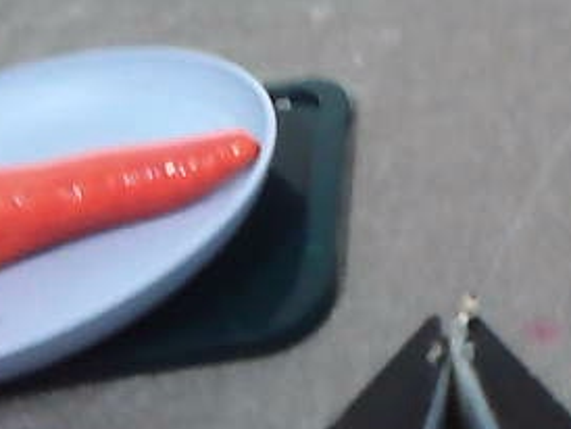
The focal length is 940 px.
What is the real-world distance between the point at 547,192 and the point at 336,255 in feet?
0.27

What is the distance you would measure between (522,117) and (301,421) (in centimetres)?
16.6

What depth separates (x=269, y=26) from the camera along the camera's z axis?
50.4 centimetres

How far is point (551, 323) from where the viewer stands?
28.7 centimetres

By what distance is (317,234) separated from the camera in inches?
13.46

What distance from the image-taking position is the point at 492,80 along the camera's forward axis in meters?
0.41

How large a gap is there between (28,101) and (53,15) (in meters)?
0.15

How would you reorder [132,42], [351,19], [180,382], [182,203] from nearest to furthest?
[180,382] → [182,203] → [351,19] → [132,42]

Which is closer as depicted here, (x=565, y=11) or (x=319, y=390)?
(x=319, y=390)

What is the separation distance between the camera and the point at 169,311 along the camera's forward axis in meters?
0.33

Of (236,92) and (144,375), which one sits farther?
(236,92)

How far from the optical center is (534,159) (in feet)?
1.17

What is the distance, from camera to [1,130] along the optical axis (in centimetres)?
43.8

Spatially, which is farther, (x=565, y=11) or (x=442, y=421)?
(x=565, y=11)

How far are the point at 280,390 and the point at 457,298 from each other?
2.50 inches

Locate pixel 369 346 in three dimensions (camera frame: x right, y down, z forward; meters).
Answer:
(0.027, 0.042, 0.301)

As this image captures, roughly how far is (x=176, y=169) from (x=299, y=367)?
97 millimetres

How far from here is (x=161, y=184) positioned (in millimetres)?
358

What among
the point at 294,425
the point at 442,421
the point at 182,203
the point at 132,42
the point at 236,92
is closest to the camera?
the point at 442,421

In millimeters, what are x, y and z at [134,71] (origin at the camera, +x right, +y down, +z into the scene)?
(-66, -64, 434)

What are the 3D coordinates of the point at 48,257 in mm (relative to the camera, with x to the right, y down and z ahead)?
(-85, 15, 368)

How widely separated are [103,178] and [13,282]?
0.05 meters

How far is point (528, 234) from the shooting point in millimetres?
322
